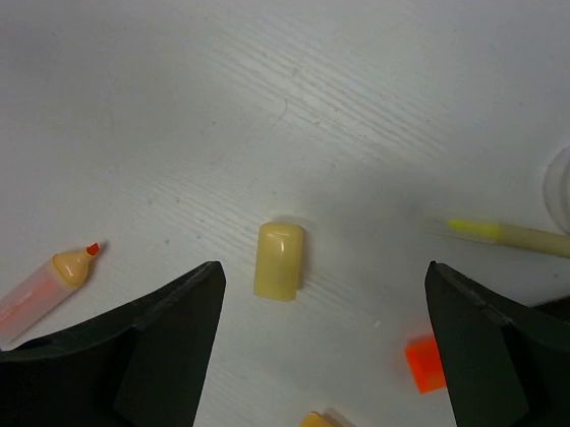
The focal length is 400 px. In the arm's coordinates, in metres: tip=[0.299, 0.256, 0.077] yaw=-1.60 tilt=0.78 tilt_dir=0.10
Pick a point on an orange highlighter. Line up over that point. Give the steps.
Orange highlighter: pixel (62, 275)
Where the gripper would land: (341, 241)
Gap right in the picture ≈ -0.166 m
Gap up in the picture ≈ -0.022 m
Picture right, in the arm's axes = (cos(yaw), sin(yaw)) = (cos(-1.60), sin(-1.60)) = (-0.029, -1.000)
Picture up, in the arm's axes = (-sin(yaw), cos(yaw)) = (1.000, -0.029)
Move = gap right × picture right + gap up × picture up = -0.166 × (-0.029, -1.000) + (-0.022) × (1.000, -0.029) = (-0.017, 0.167) m
Target = tip + move = (0.299, 0.256) + (-0.017, 0.167) = (0.282, 0.423) m
Distance to move = √((-0.017)² + 0.167²) = 0.168 m
Already lined up (within 0.02 m)? 0.168 ≥ 0.02, so no
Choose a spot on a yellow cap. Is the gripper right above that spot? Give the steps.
Yellow cap: pixel (279, 256)
Where the gripper would land: (341, 241)
Gap right in the picture ≈ -0.033 m
Gap up in the picture ≈ -0.007 m
Picture right, in the arm's axes = (cos(yaw), sin(yaw)) = (cos(-1.60), sin(-1.60)) = (-0.029, -1.000)
Picture up, in the arm's axes = (-sin(yaw), cos(yaw)) = (1.000, -0.029)
Move = gap right × picture right + gap up × picture up = -0.033 × (-0.029, -1.000) + (-0.007) × (1.000, -0.029) = (-0.006, 0.033) m
Target = tip + move = (0.299, 0.256) + (-0.006, 0.033) = (0.293, 0.289) m
Distance to move = √((-0.006)² + 0.033²) = 0.034 m
Lined up (within 0.02 m)? 0.034 ≥ 0.02, so no
